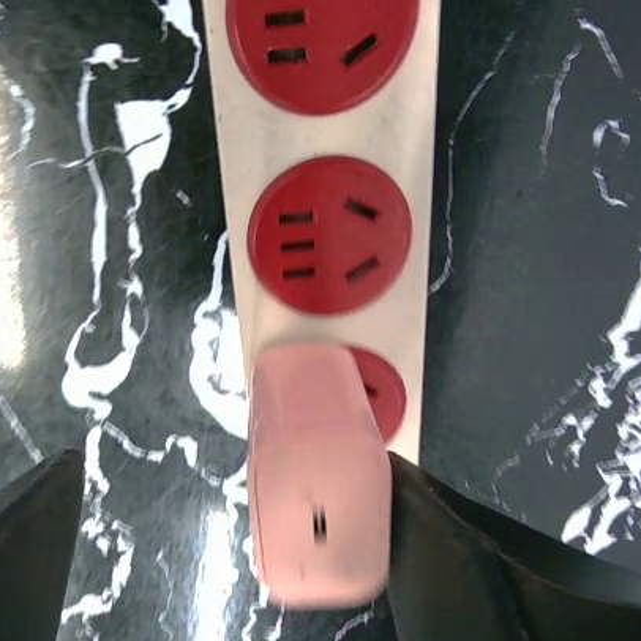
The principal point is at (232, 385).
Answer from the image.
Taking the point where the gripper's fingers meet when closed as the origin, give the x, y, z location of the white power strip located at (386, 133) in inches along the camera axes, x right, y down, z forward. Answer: (1.3, -2.8, -0.8)
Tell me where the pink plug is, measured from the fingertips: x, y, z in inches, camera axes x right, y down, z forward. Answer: (0.7, -0.2, -1.2)
